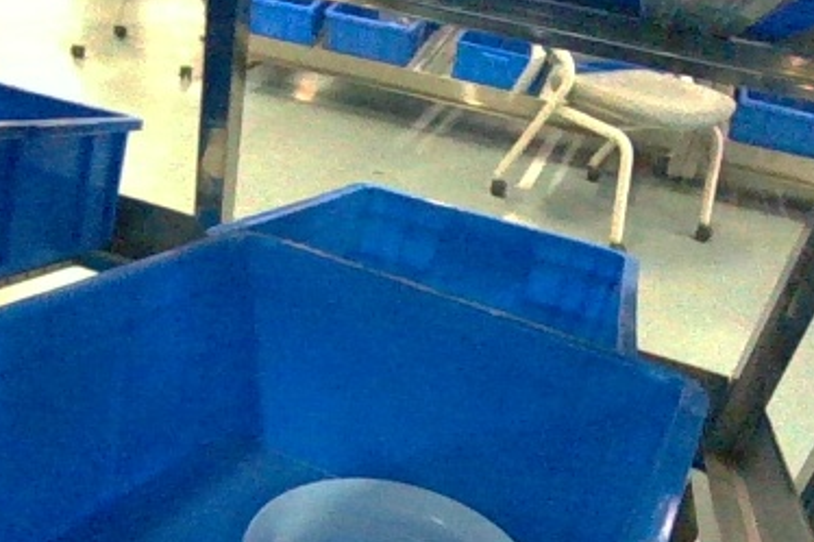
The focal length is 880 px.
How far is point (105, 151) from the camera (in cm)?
107.1
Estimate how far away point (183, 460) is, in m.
0.633
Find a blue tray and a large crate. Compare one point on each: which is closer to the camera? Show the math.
Blue tray: at (573, 286), depth ≈ 97.2 cm
Large crate: at (99, 432), depth ≈ 52.9 cm
Comparison: 52.9 < 97.2
Closer: large crate
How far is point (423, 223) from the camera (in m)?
1.011
